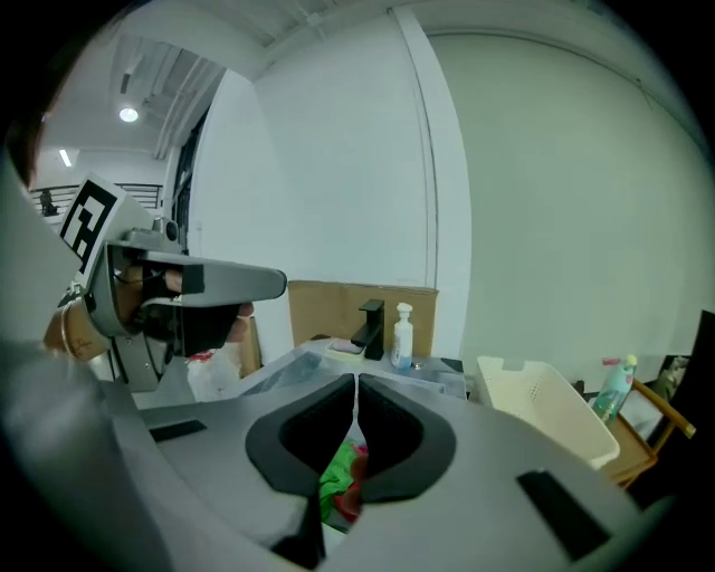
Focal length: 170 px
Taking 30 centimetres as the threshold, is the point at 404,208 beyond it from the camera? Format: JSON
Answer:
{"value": true}
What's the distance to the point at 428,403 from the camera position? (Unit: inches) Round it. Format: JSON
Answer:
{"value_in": 3}
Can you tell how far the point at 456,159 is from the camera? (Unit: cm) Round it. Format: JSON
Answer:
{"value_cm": 37}
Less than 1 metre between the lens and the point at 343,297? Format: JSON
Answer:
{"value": true}
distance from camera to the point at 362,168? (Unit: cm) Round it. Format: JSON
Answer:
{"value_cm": 52}
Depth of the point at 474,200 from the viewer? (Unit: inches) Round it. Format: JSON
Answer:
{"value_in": 20}
